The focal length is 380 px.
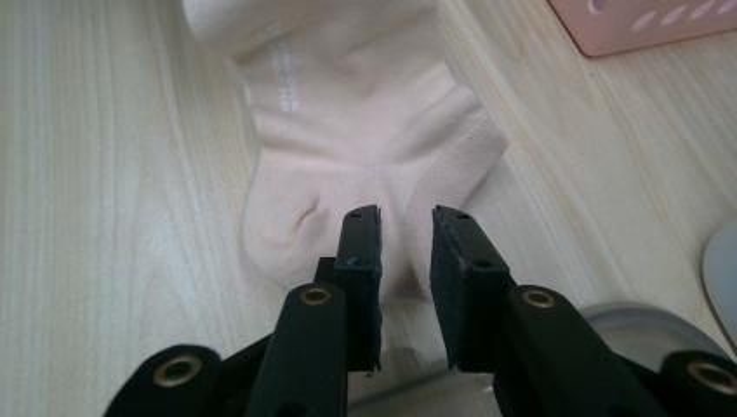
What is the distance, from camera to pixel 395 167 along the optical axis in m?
0.110

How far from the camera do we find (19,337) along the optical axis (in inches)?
4.69

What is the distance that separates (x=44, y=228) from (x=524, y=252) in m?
0.173

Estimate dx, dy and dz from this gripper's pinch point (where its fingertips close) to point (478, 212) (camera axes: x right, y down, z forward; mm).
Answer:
(34, -5, 32)

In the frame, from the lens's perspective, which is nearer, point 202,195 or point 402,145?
point 402,145

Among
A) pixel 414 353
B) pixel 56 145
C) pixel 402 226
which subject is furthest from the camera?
pixel 56 145

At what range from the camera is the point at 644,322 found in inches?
5.14

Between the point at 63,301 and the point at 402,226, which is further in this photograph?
the point at 63,301

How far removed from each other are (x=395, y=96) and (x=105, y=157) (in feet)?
0.375

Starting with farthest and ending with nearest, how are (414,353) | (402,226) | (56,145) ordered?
(56,145)
(414,353)
(402,226)

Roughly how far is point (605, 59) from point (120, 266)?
22.4cm

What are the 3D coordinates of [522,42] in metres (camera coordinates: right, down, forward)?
(0.074, -0.079, 0.180)

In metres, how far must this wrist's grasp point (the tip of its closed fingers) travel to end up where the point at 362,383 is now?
0.050

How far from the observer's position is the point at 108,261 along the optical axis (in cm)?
13.0

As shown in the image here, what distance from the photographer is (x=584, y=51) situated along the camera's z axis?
0.175 metres

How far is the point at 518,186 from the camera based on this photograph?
150mm

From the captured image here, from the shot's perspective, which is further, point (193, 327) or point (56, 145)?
point (56, 145)

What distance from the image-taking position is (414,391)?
119 millimetres

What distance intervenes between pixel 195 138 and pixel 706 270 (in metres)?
0.199

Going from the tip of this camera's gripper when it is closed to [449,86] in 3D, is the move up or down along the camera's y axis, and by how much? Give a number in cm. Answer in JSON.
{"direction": "up", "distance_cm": 4.5}

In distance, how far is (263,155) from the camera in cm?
11.9

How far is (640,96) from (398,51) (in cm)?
12.7

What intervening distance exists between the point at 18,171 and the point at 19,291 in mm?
47

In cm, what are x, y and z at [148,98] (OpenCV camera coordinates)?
(-9.1, -4.6, 15.6)

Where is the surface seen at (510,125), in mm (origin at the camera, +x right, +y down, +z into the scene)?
(61, -35, 161)

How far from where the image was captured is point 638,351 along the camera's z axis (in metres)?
0.118

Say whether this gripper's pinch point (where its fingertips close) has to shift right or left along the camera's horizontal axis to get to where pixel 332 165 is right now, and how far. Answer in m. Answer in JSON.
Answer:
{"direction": "left", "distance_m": 0.019}
